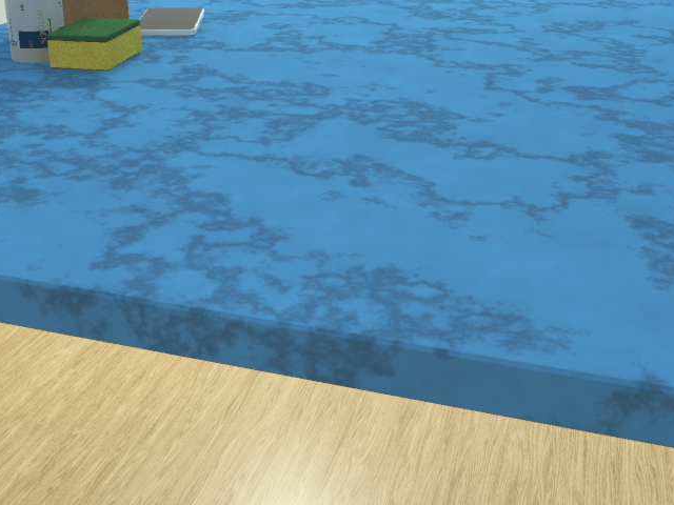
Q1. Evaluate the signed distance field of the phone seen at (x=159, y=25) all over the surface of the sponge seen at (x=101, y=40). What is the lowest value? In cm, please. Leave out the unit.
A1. 8.0

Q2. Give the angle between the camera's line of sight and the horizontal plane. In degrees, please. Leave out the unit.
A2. 25

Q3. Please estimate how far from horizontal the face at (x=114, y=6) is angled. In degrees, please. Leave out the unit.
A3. 90

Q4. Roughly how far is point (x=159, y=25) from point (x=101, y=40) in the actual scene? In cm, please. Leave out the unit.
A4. 21.1

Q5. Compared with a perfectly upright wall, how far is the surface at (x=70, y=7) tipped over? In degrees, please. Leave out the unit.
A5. 0

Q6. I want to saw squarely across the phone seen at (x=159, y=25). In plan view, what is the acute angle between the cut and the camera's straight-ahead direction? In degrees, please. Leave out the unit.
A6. 86

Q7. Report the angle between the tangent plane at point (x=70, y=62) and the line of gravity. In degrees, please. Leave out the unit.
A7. 2

